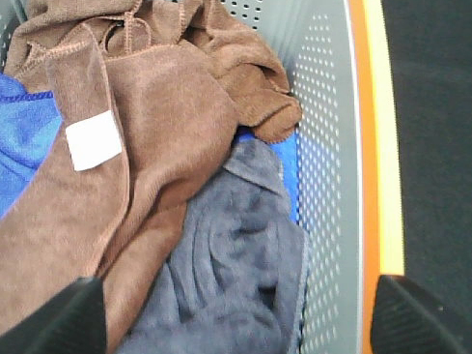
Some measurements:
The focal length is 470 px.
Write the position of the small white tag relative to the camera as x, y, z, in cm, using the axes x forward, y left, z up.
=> (28.3, 8.4, 2.5)
